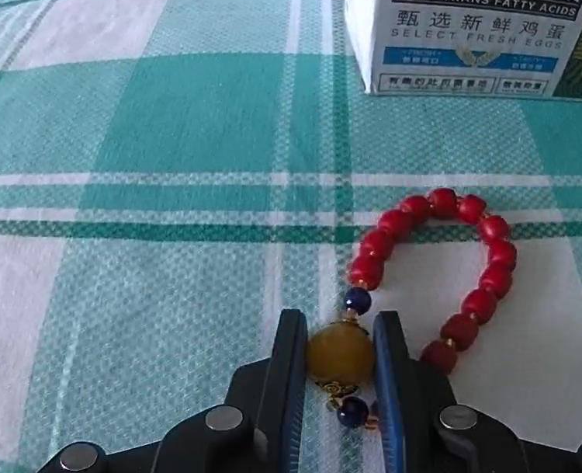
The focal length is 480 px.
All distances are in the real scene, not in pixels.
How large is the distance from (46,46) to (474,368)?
242 millimetres

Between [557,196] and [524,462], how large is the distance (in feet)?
0.40

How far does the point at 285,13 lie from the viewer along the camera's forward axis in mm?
222

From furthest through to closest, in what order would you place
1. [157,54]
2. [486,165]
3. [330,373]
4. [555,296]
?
1. [157,54]
2. [486,165]
3. [555,296]
4. [330,373]

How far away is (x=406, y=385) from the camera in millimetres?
90

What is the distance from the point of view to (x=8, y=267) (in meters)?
0.14

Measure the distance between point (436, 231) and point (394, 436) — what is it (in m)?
0.09

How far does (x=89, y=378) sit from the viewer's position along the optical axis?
123 mm

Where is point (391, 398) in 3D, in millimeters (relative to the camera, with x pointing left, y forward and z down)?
(-19, 87, 31)

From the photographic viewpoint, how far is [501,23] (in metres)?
0.15

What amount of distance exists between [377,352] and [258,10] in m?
0.19

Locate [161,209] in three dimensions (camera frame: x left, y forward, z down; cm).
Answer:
(4.3, 15.5, -0.9)

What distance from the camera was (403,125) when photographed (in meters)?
0.18

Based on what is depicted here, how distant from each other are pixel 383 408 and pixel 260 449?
0.03 meters

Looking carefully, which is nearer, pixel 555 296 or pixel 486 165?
pixel 555 296

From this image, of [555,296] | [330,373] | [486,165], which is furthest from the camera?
[486,165]

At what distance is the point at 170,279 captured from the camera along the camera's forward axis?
14.0 centimetres

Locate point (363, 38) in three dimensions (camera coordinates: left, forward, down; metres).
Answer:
(-0.027, 0.172, -0.076)

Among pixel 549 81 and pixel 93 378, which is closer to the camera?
pixel 93 378

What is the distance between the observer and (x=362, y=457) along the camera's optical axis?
0.11 m

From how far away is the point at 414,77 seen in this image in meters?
0.18

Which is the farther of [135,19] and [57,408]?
[135,19]

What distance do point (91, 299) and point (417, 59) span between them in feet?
0.47
